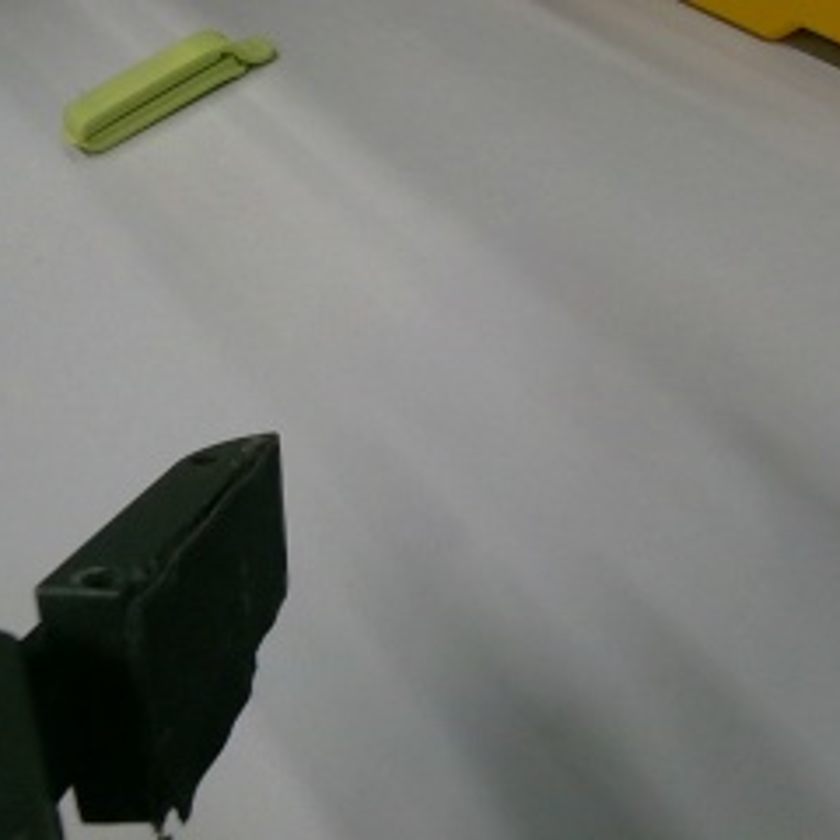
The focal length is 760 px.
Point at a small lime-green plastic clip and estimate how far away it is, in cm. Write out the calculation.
Position in the image: (204, 61)
Edge pixels: (151, 56), (178, 105)
Span in the image = √((178 − 151)² + (105 − 56)²) = 56 px
Real span ≈ 1.6 cm
Distance from the camera = focal length × real span / span in the image = 760 × 1.6 / 56 = 21.7 cm
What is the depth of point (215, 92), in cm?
23.5
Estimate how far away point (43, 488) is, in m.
0.162
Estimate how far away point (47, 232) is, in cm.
20.7
